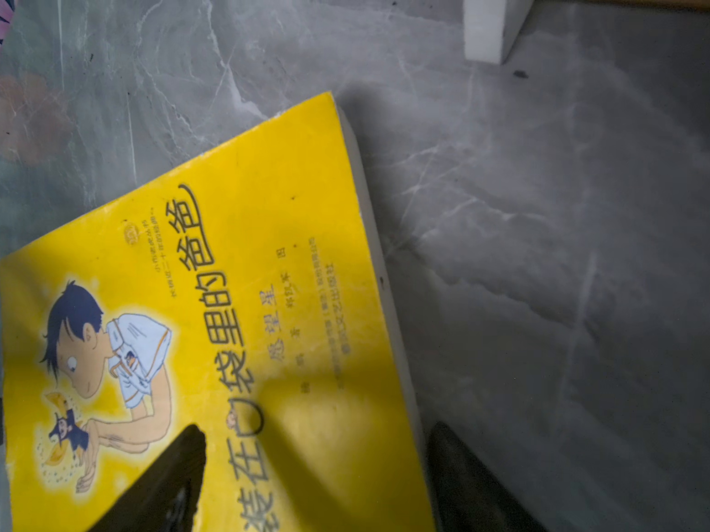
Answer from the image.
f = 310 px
### What vertical jog, in the end effector's frame, puts the fingertips in line with the yellow book? Tell me briefly.
18 millimetres up in the wrist view.

### how far ahead of the gripper tips is the yellow book along its axis
Tell me briefly.
About 41 millimetres, forward only.

### can u tell if the yellow book is left or right of gripper
Answer in a sentence.
The answer is left.

